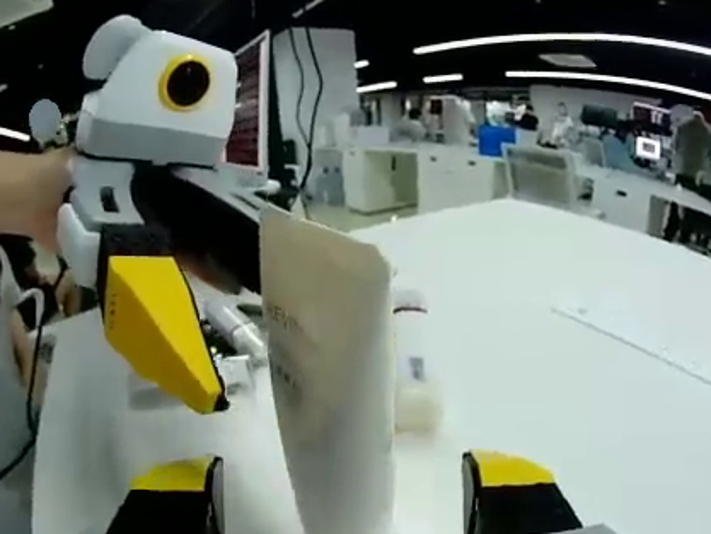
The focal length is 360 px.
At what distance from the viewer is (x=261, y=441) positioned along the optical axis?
0.802ft

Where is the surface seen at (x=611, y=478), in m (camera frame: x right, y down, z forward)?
(0.185, 0.143, 0.175)

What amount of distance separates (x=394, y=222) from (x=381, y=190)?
3210mm

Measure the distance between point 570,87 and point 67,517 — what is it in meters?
6.50

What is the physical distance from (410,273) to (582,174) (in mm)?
2044

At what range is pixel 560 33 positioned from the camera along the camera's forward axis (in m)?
3.62

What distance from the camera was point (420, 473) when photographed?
0.21 metres

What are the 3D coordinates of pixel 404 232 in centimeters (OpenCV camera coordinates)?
(10.1, -7.1, 73.8)

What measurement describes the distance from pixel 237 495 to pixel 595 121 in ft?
19.86

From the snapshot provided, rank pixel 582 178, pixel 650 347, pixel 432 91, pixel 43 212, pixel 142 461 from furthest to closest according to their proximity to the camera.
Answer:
pixel 432 91 → pixel 582 178 → pixel 650 347 → pixel 142 461 → pixel 43 212

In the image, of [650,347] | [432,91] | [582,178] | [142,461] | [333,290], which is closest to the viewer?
[333,290]

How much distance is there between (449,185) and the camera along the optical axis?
9.094 feet

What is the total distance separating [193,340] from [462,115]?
512.0cm

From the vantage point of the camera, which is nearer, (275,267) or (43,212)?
(275,267)

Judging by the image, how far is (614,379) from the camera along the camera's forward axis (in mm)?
271

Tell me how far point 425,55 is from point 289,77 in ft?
7.84

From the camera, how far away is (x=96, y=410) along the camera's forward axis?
26.5 centimetres

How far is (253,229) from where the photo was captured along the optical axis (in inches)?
6.25

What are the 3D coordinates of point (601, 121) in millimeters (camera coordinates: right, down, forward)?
(3701, -2285, 4229)

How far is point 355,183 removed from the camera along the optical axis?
3.90m

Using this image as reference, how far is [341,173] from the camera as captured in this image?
13.588 feet

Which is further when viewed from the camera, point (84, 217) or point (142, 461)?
point (142, 461)

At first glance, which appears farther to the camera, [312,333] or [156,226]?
[156,226]
